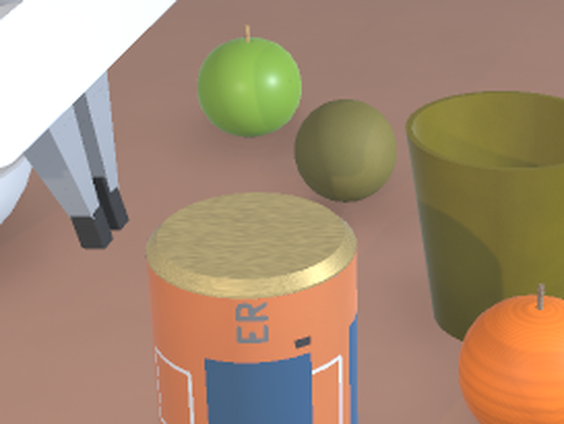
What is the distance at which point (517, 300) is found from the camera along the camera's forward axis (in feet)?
1.721

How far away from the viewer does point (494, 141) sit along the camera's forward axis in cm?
62.7

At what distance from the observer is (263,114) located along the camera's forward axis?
0.793 metres

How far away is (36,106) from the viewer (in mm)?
415

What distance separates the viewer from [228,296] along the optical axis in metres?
0.433

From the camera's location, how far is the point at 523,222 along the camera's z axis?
556mm

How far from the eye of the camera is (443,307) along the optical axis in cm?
60.3
